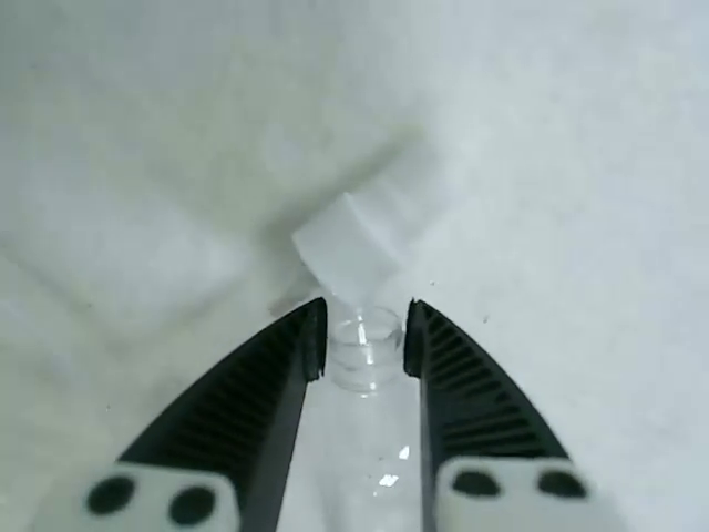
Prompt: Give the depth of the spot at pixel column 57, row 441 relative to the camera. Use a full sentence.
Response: Seen from the camera, the spot at pixel column 57, row 441 lies at a depth of 157 mm.

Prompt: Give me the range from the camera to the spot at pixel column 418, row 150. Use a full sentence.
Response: Looking through the camera, the spot at pixel column 418, row 150 is about 130 mm away.

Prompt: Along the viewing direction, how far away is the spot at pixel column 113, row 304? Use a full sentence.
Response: The distance between the lens and the spot at pixel column 113, row 304 is 142 mm.

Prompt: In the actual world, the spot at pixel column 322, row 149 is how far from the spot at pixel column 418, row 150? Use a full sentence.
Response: Going straight from the spot at pixel column 322, row 149 to the spot at pixel column 418, row 150 covers 25 mm.

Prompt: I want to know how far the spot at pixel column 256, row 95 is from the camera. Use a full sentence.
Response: Relative to the camera, the spot at pixel column 256, row 95 sits at a depth of 124 mm.

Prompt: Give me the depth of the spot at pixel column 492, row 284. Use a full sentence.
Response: The depth of the spot at pixel column 492, row 284 is 145 mm.

